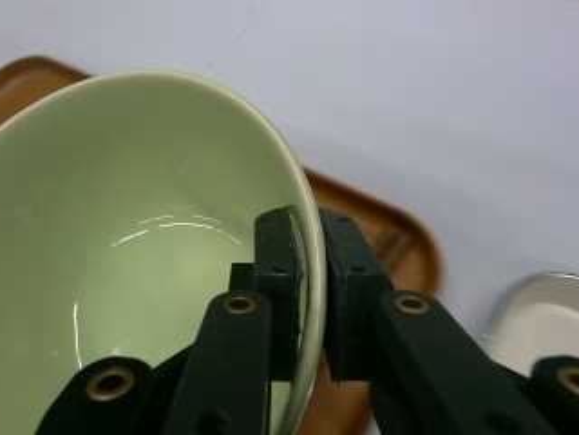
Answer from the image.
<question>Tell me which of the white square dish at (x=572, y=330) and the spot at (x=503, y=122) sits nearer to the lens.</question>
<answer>The white square dish at (x=572, y=330)</answer>
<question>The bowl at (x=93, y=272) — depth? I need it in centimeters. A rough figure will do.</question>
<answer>12 cm</answer>
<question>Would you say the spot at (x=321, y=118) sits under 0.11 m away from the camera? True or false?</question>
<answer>False</answer>
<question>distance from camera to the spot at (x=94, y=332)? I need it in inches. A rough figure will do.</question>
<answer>5 in</answer>
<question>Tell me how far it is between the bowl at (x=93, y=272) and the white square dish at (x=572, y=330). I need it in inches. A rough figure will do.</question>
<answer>8 in</answer>
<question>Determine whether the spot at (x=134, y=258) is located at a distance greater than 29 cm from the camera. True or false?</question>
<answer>False</answer>
